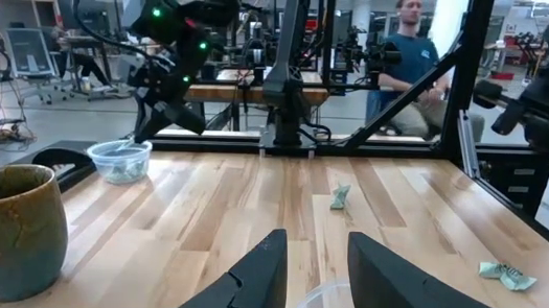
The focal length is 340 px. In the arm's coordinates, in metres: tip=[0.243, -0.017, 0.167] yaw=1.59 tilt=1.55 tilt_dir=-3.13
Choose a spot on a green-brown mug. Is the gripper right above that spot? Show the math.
Green-brown mug: pixel (10, 228)
Going straight down, the gripper lands: below the image
Offset right in the image ≈ -0.248 m
Offset up in the image ≈ 0.160 m
Image right, in the arm's axes = (cos(yaw), sin(yaw)) = (cos(1.59), sin(1.59)) = (-0.019, 1.000)
Image up, in the arm's axes = (-sin(yaw), cos(yaw)) = (-1.000, -0.019)
Move = offset right · image right + offset up · image up = -0.248 · (-0.019, 1.000) + 0.160 · (-1.000, -0.019) = (-0.155, -0.251) m
New position = tip + move = (0.243, -0.017) + (-0.155, -0.251) = (0.088, -0.268) m
Distance to move = √((-0.155)² + (-0.251)²) = 0.295 m
Lined up (within 0.02 m)? 0.295 ≥ 0.02, so no
